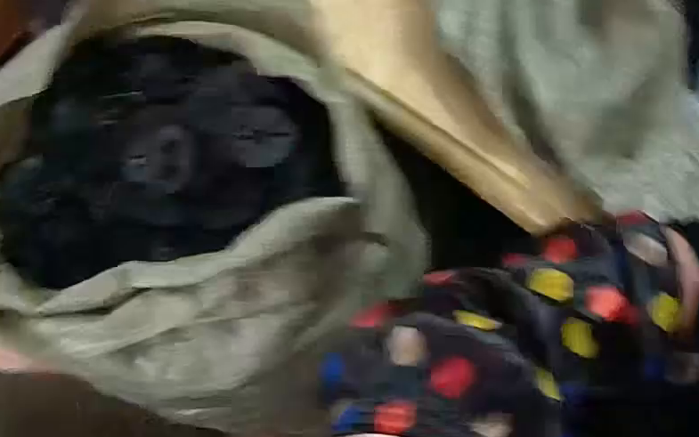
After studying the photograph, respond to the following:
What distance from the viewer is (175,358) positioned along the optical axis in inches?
15.78

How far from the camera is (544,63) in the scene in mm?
403

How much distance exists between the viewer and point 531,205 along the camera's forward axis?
1.309 feet

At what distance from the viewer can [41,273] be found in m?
0.445

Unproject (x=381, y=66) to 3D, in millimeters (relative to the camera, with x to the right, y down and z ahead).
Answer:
(30, -138, 487)

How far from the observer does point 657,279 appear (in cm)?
24.6

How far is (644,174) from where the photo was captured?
0.354 meters

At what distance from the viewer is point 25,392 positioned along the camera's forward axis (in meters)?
0.663

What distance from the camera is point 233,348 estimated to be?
1.282 feet

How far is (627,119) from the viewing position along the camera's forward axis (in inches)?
13.79
